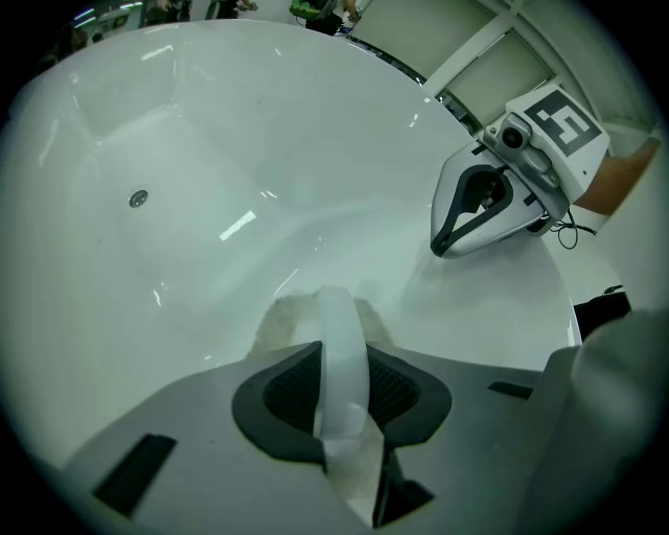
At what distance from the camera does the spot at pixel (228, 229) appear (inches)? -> 14.3 inches
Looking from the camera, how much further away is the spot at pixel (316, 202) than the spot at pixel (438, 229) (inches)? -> 13.0 inches
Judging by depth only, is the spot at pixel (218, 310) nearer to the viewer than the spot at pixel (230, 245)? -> yes
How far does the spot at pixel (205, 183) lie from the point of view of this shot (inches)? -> 14.2 inches
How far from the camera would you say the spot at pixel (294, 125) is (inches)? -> 12.8 inches
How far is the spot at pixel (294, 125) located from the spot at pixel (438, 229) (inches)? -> 17.5 inches
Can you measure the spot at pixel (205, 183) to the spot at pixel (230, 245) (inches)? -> 9.0 inches
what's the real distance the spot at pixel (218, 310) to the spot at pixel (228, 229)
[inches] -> 8.2 inches
